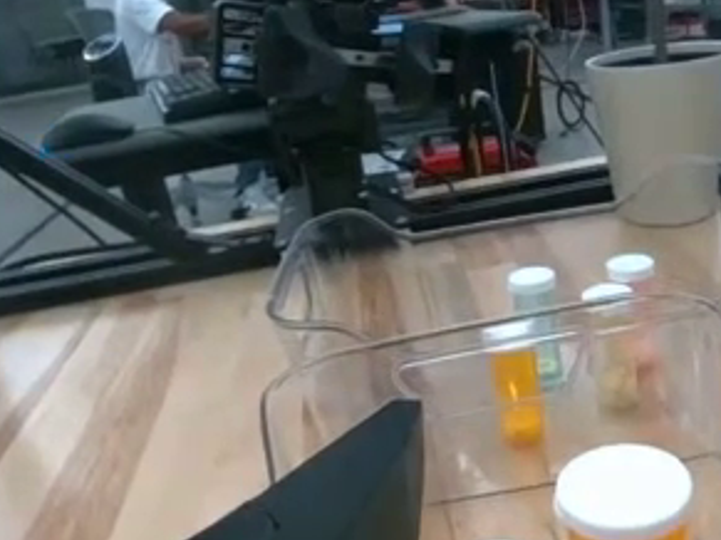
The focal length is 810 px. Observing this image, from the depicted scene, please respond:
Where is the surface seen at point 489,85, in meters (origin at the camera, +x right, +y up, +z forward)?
(0.102, 0.144, 0.622)

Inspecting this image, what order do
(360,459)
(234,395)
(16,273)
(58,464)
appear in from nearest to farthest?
(360,459), (58,464), (234,395), (16,273)

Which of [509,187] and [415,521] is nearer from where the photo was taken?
[415,521]

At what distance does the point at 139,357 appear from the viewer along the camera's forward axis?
58.9 centimetres

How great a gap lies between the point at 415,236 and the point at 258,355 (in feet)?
0.779

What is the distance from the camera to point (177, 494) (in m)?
0.418

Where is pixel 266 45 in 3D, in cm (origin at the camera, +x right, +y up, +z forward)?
(-5.9, 14.7, 54.7)

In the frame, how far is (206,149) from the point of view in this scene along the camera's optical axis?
1013 mm

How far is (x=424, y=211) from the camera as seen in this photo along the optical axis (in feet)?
2.589

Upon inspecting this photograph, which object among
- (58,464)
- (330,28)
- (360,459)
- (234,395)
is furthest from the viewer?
(330,28)

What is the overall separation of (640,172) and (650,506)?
49.2 centimetres

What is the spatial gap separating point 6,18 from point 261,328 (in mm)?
3667

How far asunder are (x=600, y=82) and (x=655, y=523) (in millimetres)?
519

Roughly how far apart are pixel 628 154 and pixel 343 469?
661mm

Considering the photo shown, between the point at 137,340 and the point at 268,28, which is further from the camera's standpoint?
the point at 137,340

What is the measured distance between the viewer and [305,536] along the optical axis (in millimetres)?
69

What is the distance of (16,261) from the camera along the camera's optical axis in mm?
818

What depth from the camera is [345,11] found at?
0.569 meters

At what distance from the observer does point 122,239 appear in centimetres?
79.3

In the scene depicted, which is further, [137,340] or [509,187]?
[509,187]

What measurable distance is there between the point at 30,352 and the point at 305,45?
1.008 ft

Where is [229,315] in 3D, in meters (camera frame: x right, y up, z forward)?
(-0.096, -0.035, 0.631)

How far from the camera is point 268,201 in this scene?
35.71 inches
